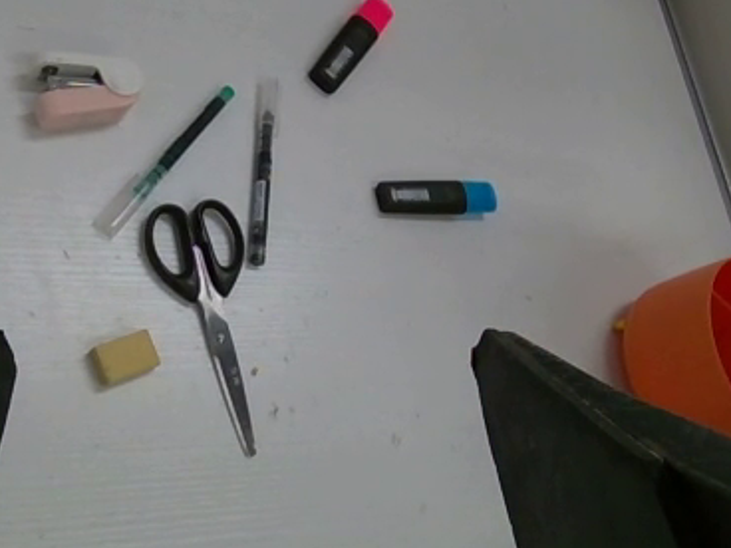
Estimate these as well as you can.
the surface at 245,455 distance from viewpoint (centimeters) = 45
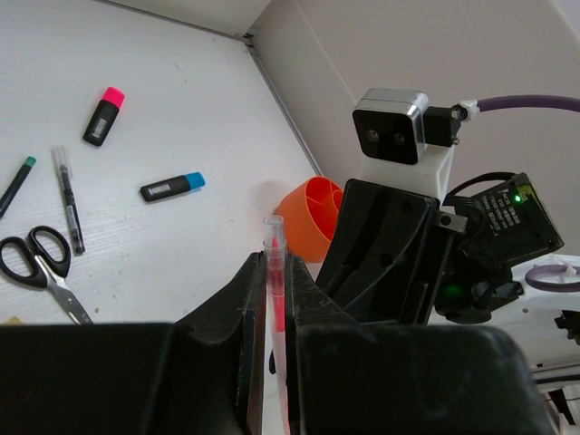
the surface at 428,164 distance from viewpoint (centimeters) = 22
